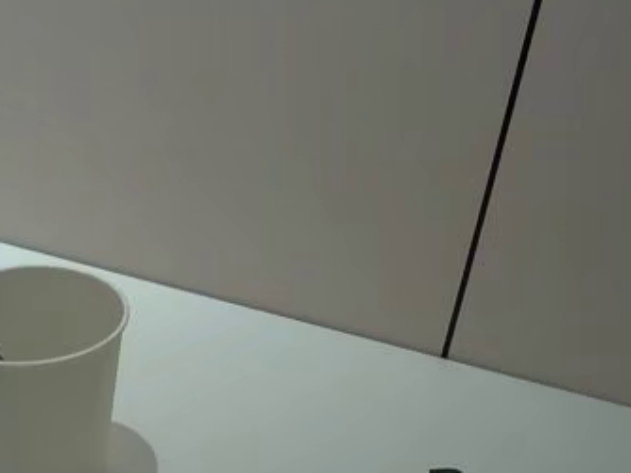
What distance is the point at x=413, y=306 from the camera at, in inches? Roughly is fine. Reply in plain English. In this image, the depth of the point at x=413, y=306 is roughly 22 inches.
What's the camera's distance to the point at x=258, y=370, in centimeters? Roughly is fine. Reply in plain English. The point at x=258, y=370 is at a depth of 51 centimeters.
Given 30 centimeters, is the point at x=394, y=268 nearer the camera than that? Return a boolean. False
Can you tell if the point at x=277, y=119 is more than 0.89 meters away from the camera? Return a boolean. False
